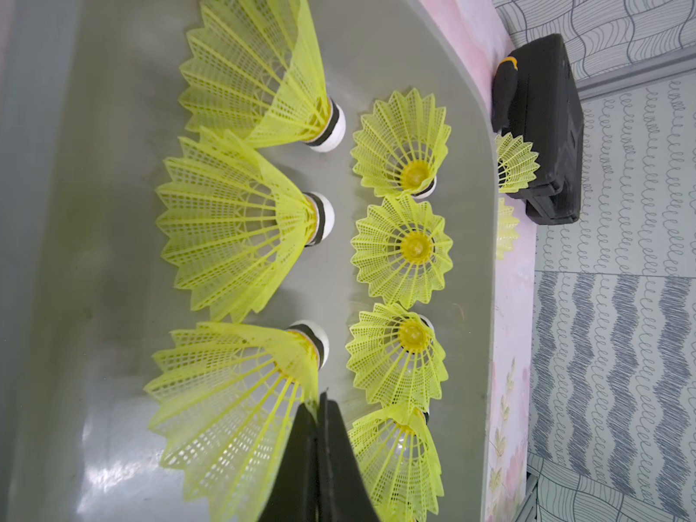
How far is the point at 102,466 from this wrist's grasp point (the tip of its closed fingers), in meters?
0.084

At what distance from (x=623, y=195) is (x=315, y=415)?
732 millimetres

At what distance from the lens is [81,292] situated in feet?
0.298

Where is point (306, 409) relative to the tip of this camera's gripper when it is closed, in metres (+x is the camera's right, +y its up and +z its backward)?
(-0.002, 0.006, 0.007)

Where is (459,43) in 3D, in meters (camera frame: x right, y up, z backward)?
(0.119, 0.221, -0.328)

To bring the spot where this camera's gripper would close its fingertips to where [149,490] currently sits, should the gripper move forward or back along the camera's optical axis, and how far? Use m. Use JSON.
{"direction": "forward", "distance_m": 0.017}

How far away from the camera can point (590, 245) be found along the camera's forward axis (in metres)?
0.618

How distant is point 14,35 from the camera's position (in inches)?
3.12

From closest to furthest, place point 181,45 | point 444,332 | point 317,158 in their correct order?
point 181,45
point 317,158
point 444,332

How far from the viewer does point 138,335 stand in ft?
0.352

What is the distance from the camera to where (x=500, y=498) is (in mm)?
476

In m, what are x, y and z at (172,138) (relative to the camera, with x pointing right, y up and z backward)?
(-0.073, 0.047, -0.112)

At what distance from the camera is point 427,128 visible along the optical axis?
0.615 ft

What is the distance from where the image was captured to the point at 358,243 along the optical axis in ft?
0.657

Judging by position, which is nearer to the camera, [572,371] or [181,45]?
[181,45]

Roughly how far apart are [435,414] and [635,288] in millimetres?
544

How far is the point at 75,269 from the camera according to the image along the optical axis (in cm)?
9.1

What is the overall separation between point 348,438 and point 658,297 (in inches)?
27.65

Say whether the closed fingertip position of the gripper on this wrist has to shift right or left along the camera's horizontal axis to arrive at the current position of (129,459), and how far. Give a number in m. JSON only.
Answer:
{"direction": "left", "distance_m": 0.075}

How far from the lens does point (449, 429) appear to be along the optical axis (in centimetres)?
24.2

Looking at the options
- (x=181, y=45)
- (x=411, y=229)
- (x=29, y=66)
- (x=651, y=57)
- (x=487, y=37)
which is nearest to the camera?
(x=29, y=66)

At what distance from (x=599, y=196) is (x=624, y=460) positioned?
1.444 ft

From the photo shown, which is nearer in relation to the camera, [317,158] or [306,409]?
[306,409]

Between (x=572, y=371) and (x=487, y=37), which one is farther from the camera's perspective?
(x=572, y=371)

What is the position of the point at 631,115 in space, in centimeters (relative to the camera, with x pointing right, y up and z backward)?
(51.4, 25.1, -59.4)

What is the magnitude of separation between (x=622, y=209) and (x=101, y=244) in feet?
2.526

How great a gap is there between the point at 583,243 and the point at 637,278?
94 millimetres
